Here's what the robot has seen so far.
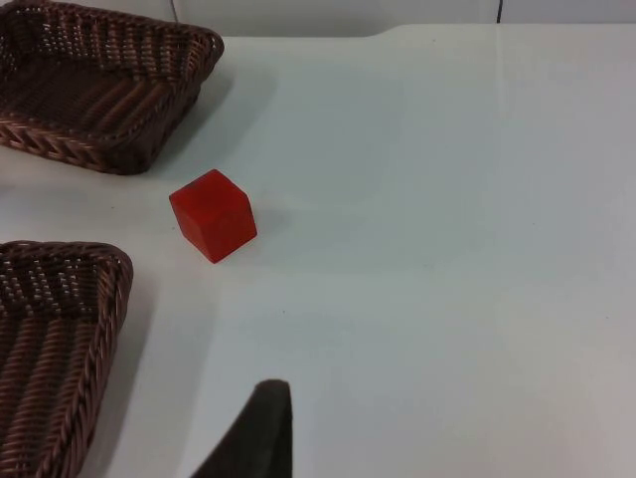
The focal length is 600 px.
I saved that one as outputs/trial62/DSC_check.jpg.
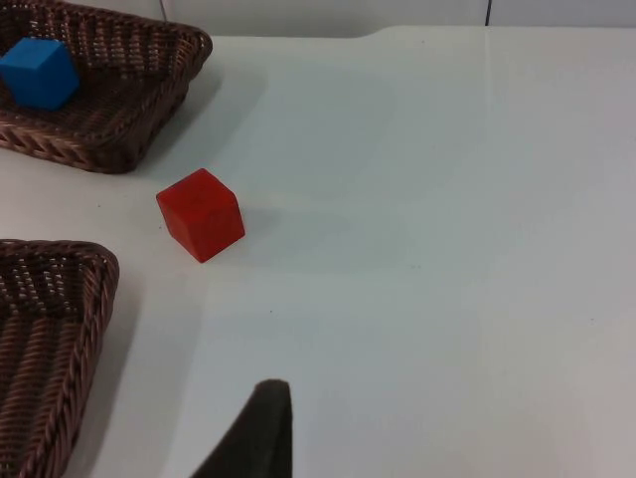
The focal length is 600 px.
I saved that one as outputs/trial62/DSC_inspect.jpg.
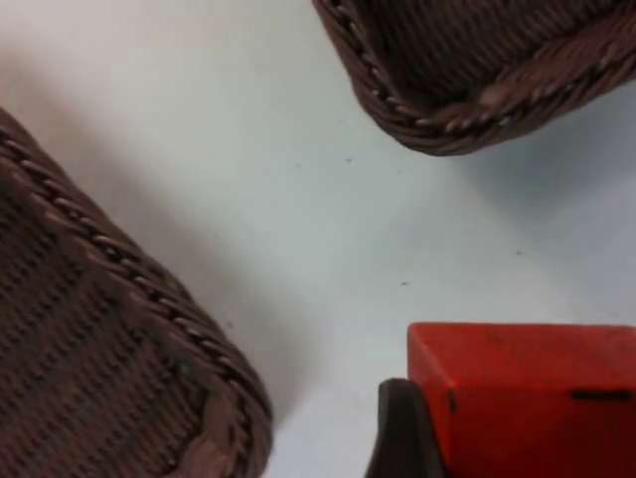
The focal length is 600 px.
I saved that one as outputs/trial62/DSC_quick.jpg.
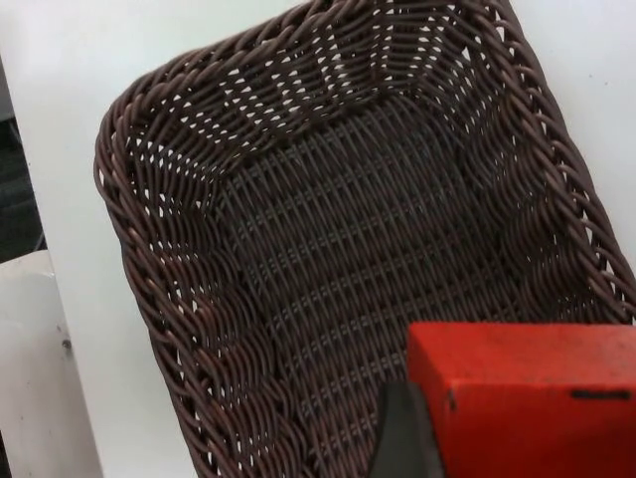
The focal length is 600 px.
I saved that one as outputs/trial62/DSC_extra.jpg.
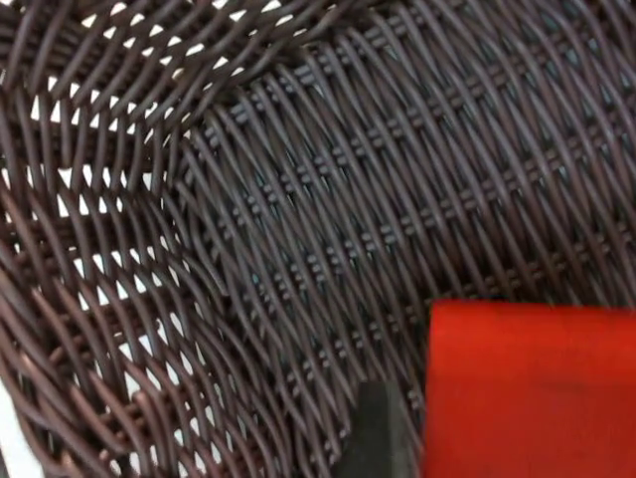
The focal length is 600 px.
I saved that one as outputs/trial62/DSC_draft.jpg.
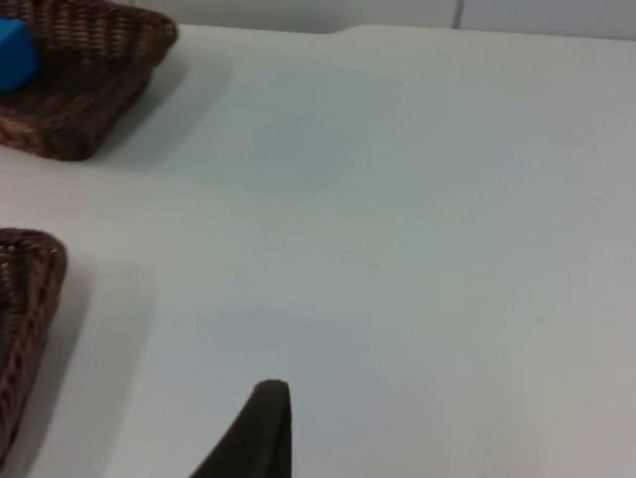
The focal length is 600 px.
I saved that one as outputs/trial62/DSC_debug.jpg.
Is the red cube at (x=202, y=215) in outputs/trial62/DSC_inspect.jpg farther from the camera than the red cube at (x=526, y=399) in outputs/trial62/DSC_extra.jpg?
yes
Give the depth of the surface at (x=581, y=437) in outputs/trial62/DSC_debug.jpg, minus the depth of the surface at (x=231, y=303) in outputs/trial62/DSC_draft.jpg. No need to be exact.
220 mm
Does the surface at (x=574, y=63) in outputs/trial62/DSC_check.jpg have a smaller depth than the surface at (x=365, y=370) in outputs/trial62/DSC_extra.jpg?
no
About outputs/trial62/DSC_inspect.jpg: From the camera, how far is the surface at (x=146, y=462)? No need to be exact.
400 mm
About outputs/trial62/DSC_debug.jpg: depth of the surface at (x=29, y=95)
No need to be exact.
614 mm
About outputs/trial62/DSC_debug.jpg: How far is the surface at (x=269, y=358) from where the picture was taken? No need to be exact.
434 mm
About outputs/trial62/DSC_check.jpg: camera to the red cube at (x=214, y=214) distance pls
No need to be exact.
483 mm
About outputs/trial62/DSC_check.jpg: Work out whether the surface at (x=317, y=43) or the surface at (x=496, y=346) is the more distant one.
the surface at (x=317, y=43)
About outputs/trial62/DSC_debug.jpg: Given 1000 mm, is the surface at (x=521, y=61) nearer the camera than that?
yes
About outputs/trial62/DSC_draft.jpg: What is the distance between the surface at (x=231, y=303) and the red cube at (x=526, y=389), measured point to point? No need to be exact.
86 mm
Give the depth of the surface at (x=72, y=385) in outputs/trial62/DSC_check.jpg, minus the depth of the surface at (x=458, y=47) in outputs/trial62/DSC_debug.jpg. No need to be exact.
-270 mm
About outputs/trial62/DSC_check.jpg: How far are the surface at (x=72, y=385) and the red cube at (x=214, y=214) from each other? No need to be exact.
162 mm
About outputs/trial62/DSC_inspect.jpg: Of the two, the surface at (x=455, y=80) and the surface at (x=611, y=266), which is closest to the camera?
the surface at (x=611, y=266)
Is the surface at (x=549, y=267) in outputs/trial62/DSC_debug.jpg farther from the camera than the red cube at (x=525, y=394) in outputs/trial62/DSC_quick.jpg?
yes
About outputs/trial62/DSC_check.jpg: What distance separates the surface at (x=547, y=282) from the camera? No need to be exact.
470 mm
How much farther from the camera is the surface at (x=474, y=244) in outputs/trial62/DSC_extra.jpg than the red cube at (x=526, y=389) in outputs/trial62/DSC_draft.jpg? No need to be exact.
172 mm
